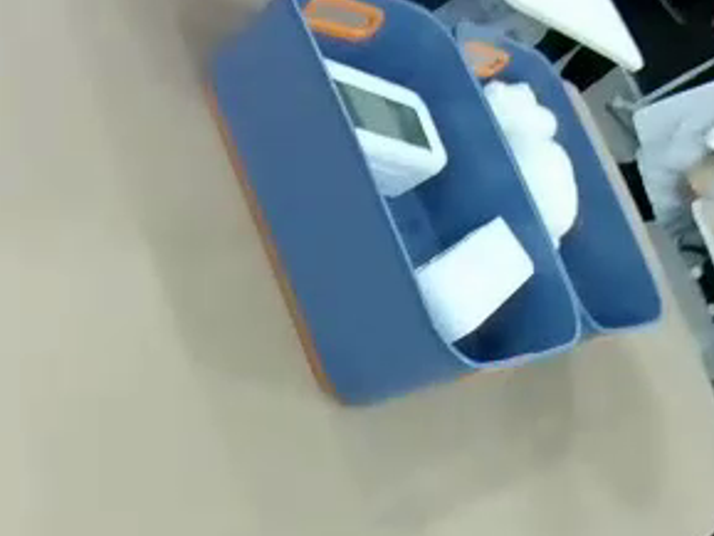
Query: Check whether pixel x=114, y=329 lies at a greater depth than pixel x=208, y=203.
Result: No.
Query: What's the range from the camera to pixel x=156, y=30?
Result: Approximately 573 mm.
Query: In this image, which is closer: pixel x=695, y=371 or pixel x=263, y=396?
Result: Pixel x=263, y=396.
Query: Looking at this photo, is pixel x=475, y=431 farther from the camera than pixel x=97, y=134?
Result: Yes.
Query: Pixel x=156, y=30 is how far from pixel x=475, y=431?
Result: Approximately 360 mm.
